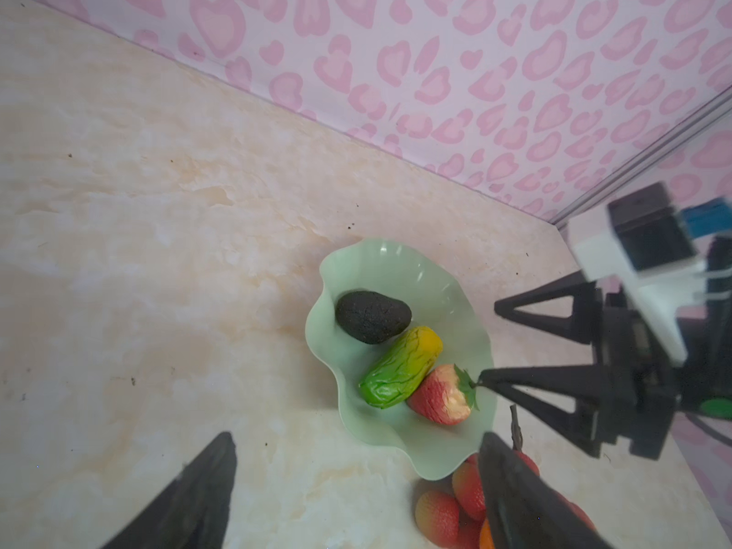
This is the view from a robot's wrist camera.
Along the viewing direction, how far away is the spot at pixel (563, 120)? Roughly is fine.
64 cm
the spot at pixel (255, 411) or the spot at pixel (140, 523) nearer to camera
the spot at pixel (140, 523)
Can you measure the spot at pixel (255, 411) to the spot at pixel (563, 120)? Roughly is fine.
75 cm
